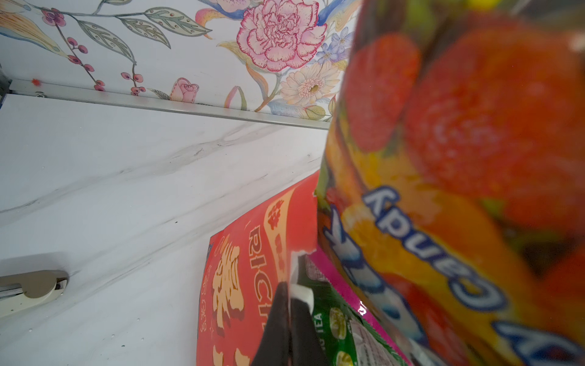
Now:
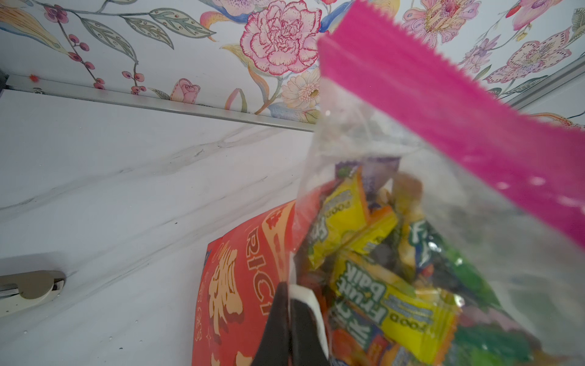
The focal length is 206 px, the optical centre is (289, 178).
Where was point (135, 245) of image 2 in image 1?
[136, 245]
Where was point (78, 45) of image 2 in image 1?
[76, 47]
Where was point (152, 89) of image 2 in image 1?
[151, 90]
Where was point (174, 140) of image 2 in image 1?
[174, 139]
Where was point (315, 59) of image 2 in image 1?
[314, 53]
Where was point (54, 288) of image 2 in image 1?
[57, 287]
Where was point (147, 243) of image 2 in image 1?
[148, 242]
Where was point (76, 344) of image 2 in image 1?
[79, 342]
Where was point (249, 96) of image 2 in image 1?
[248, 94]
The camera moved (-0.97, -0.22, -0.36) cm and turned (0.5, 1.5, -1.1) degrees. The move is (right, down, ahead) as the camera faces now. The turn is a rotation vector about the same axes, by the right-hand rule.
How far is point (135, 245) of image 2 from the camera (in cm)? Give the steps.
In image 1: (136, 245)
Lens distortion: small
Without the rotation = (136, 245) rotated by (-0.5, -1.5, 1.1) degrees = (126, 245)
Disparity in x = 126 − 135 = -9 px, too small to triangulate
Estimated depth ≈ 28.7 cm
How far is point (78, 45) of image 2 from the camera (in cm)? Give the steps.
In image 1: (76, 47)
Lens distortion: small, but non-square pixels can throw off triangulation
Estimated depth ≈ 30.9 cm
